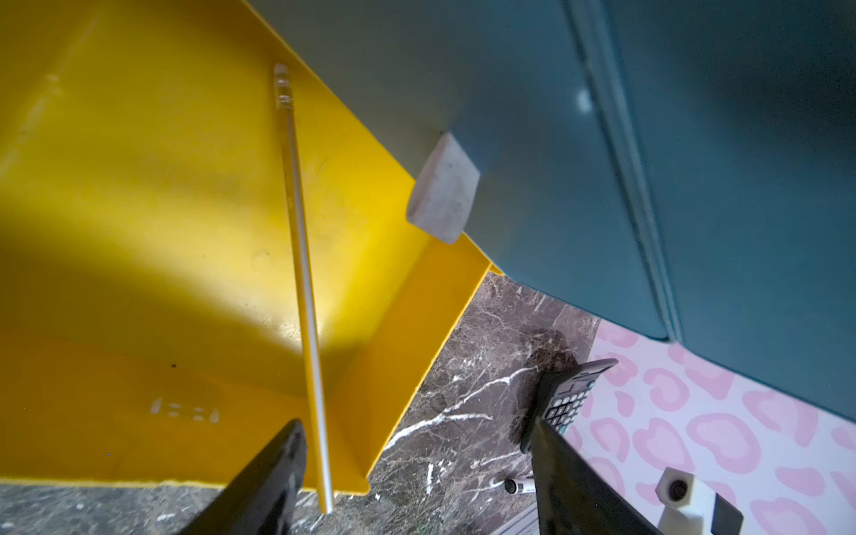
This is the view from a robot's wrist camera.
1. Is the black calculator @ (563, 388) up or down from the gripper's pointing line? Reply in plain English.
For pointing at the black calculator @ (563, 388), the required vertical shift in the gripper frame is down.
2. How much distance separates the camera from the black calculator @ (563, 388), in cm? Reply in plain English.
The distance from the camera to the black calculator @ (563, 388) is 37.8 cm.
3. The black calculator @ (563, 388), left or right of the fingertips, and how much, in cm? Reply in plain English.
With respect to the gripper tips, the lateral displacement of the black calculator @ (563, 388) is 18.3 cm to the right.
